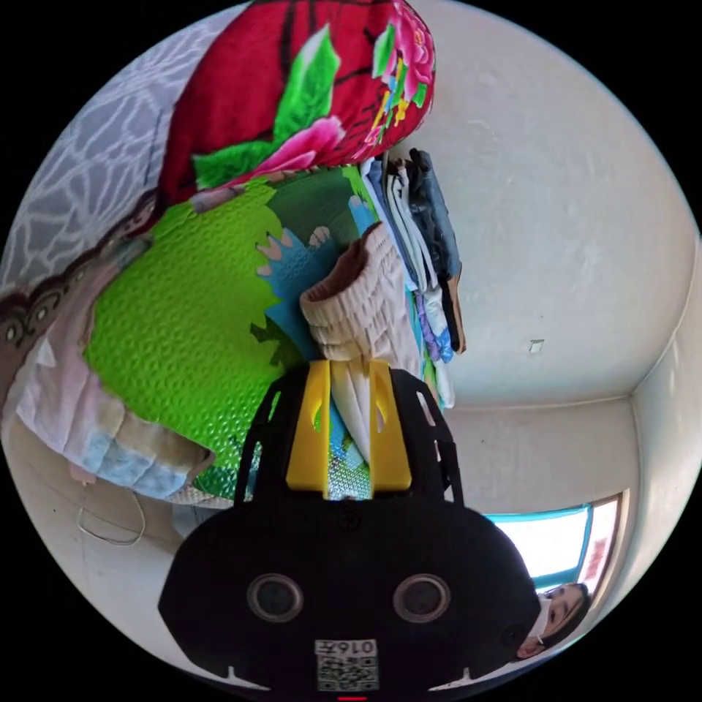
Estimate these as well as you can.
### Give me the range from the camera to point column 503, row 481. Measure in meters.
1.474 m from the camera.

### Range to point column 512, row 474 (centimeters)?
146.2 cm, roughly.

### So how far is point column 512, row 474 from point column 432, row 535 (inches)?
Around 93.6 in.

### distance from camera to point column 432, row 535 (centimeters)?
4.0 cm, roughly.

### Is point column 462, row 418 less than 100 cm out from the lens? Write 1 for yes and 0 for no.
0

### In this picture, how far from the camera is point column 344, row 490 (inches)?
9.9 in.

